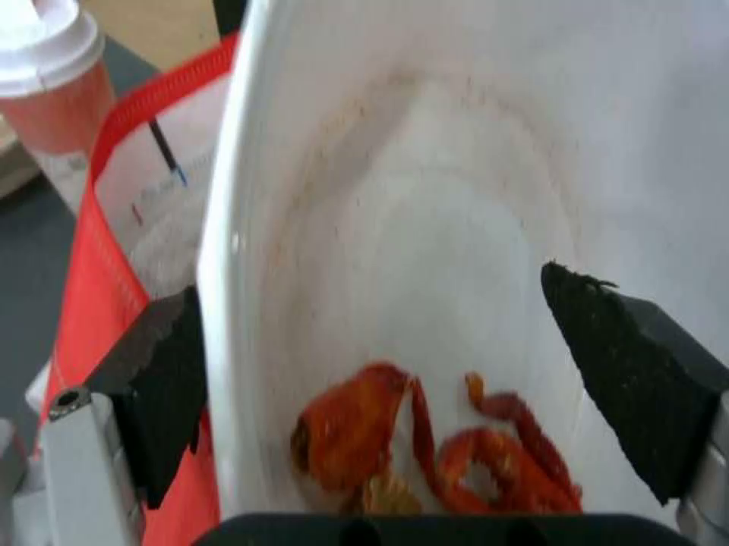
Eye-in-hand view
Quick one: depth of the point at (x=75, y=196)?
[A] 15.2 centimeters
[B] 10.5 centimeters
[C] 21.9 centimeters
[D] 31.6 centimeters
D
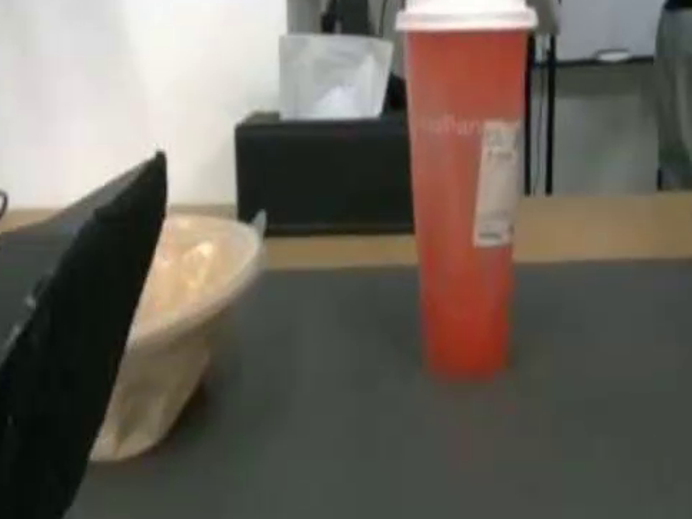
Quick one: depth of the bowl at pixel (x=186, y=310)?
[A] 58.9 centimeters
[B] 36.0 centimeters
B
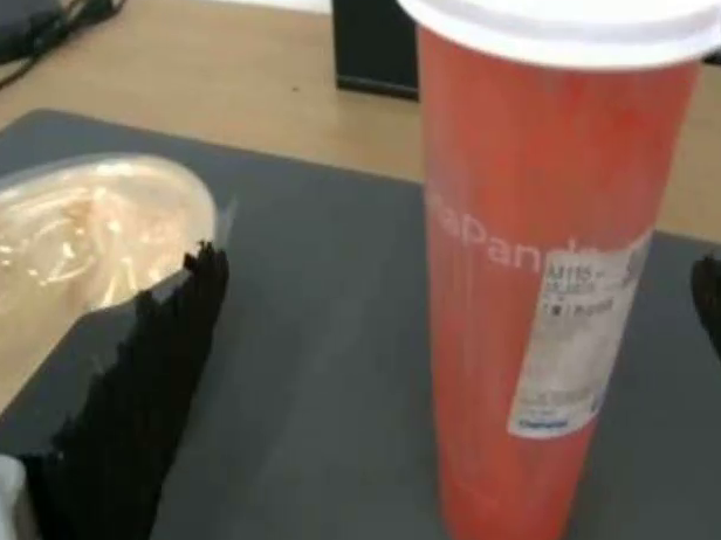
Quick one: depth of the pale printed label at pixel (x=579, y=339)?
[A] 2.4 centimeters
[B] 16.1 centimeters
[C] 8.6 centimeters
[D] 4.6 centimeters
B
